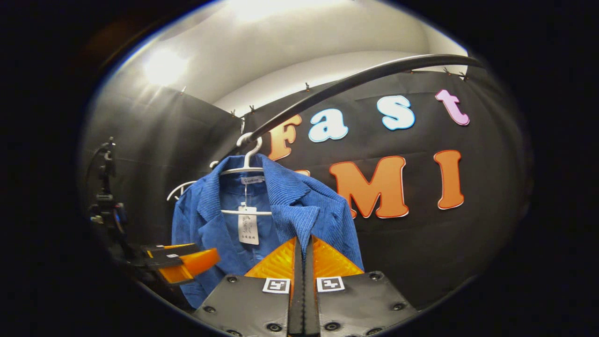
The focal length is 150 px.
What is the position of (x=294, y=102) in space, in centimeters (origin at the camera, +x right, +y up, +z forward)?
(-4.6, 58.6, 101.4)

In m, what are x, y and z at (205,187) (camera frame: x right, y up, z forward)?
(-0.202, -0.038, 0.270)

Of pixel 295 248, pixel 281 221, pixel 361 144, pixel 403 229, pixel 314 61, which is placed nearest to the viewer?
pixel 295 248

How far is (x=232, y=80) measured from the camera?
157.6 cm

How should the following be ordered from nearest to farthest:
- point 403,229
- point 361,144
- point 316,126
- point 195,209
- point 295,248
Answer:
point 295,248 → point 195,209 → point 403,229 → point 361,144 → point 316,126

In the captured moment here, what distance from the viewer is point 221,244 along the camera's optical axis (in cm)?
22.7

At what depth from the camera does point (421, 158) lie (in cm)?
52.6

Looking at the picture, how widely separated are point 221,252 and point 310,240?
21.3cm

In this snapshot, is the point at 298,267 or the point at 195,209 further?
the point at 195,209

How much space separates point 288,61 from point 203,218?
6.423 ft

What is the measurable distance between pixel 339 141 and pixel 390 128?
11.44 inches

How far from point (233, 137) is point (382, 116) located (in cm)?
115.6

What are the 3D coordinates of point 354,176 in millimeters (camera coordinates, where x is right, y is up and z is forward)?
(257, -23, 691)

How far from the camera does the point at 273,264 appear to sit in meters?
0.09

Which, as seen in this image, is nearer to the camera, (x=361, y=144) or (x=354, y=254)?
(x=354, y=254)

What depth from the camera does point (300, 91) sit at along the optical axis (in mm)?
1012

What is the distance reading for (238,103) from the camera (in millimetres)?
1600

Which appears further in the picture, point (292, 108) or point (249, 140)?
point (249, 140)

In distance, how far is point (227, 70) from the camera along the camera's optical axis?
1.35m

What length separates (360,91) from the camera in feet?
2.45

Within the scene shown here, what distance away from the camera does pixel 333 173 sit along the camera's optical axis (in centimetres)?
75.0

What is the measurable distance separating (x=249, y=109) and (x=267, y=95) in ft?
0.92

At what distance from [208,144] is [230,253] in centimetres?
104.4
